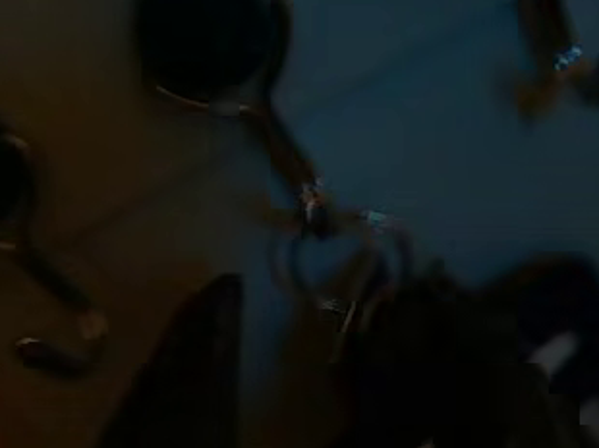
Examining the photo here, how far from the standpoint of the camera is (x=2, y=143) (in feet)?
0.343

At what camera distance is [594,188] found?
0.408 feet

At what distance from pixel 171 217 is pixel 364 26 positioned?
0.040 meters

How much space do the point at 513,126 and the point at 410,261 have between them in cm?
2.6

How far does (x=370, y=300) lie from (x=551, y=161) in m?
0.035

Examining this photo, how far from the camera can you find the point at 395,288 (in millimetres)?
127

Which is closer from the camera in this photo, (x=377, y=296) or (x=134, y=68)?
(x=134, y=68)

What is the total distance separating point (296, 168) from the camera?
11.5cm

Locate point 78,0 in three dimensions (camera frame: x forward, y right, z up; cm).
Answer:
(9.7, -2.8, 2.8)

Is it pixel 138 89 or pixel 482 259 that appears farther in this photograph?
pixel 482 259

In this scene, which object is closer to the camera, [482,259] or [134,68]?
[134,68]

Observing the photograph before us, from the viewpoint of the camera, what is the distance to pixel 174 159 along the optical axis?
0.111 meters

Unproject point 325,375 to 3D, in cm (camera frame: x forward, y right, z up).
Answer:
(12.7, 0.4, -2.5)

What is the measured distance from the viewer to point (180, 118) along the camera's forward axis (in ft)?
0.353

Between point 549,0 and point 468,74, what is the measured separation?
14mm

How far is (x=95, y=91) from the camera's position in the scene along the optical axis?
10.4 cm

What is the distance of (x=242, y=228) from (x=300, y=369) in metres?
0.026

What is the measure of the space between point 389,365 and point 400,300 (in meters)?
0.014

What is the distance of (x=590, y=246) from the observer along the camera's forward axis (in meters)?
0.129

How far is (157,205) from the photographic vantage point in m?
0.115

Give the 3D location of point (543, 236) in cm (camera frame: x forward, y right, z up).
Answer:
(12.7, 3.9, -0.2)
